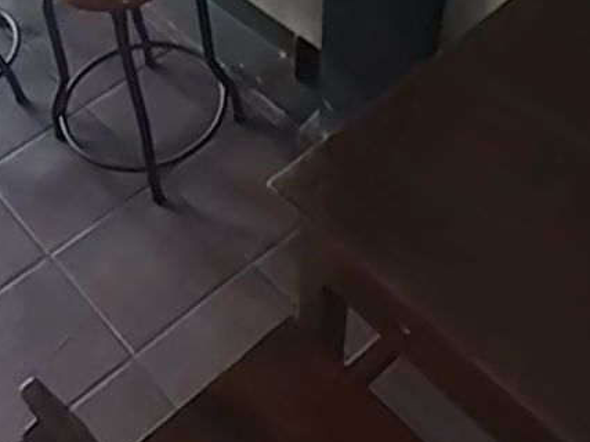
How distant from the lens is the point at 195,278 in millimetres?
1611

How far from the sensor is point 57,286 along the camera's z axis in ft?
5.258

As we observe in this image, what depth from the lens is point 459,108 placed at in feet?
3.563

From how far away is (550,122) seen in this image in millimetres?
1089

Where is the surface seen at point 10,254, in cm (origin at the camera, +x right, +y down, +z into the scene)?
(-59.1, 6.6, 162.0)

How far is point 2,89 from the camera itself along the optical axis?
178.8cm

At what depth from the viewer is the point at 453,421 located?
1.506 metres

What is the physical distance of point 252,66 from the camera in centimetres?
175.6

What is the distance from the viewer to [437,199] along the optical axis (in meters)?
1.133

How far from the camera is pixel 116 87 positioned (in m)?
1.845
